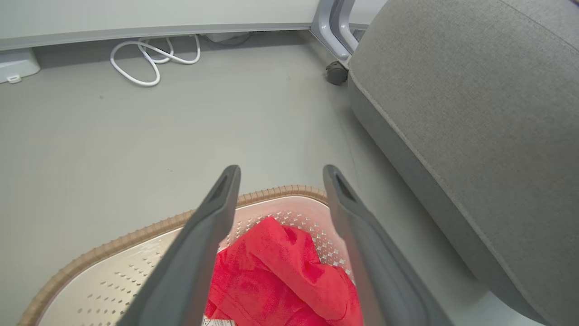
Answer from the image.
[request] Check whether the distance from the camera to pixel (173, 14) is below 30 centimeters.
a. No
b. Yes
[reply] a. No
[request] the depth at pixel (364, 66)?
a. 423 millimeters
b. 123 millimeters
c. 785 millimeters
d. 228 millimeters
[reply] a. 423 millimeters
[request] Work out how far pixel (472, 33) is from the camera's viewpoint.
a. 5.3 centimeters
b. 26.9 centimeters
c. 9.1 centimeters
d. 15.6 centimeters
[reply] b. 26.9 centimeters
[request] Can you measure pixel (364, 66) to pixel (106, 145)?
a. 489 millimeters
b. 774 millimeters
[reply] a. 489 millimeters
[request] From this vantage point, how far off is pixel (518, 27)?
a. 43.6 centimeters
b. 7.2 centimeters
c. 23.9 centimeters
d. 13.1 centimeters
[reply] c. 23.9 centimeters
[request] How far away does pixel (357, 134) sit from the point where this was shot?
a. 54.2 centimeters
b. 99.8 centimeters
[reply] a. 54.2 centimeters
